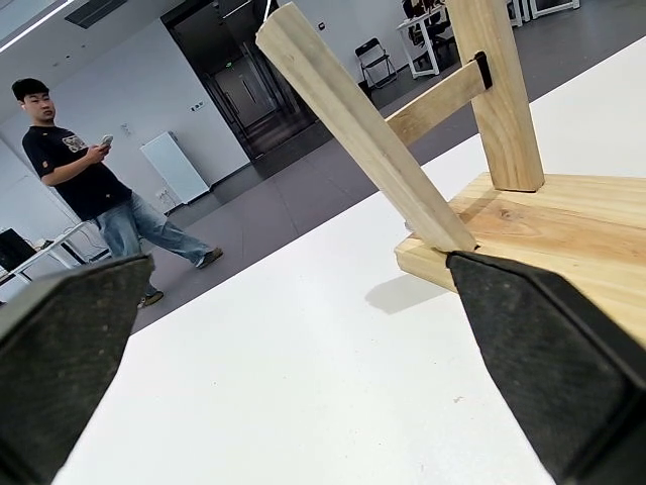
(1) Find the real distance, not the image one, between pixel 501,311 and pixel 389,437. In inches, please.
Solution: Approximately 6.4 in.
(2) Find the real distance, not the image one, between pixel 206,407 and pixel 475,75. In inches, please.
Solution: Approximately 15.1 in.
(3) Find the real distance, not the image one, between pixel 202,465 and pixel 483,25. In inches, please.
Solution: Approximately 16.0 in.
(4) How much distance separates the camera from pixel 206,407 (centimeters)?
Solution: 30.5 cm or so.
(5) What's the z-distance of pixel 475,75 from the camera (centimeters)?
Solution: The camera is 24.3 cm from pixel 475,75.
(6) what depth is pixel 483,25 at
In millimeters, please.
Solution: Estimated at 227 mm.
